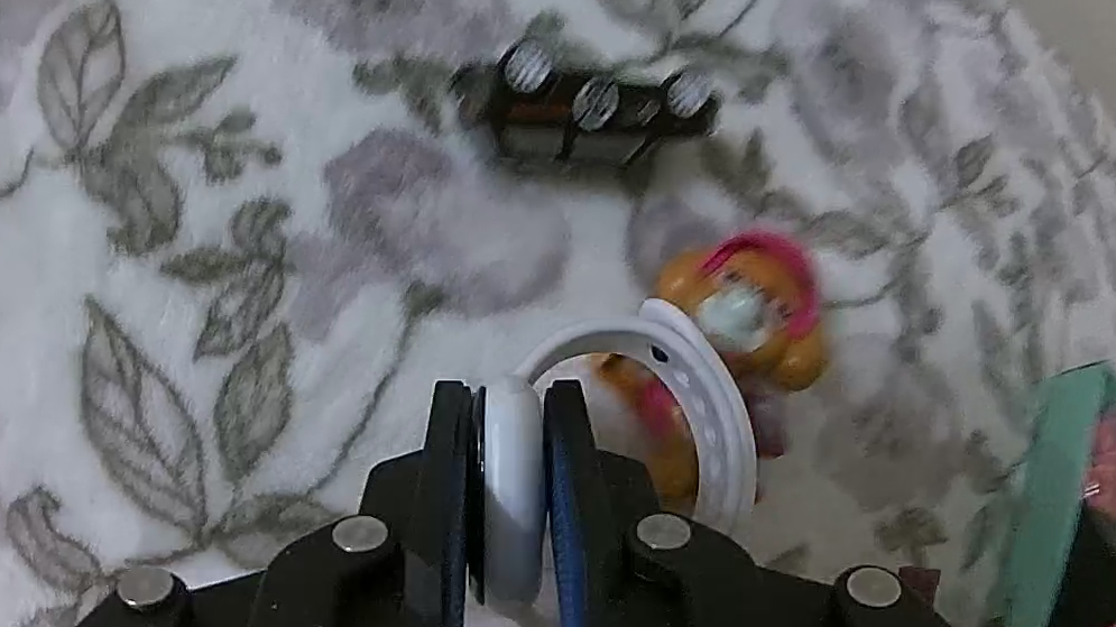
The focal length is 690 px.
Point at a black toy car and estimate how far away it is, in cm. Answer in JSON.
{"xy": [542, 110], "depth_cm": 16.3}
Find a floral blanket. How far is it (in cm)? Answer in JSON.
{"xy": [49, 217], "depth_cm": 14.8}
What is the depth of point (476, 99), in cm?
16.4
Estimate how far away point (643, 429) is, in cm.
15.5
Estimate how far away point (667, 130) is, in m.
0.17
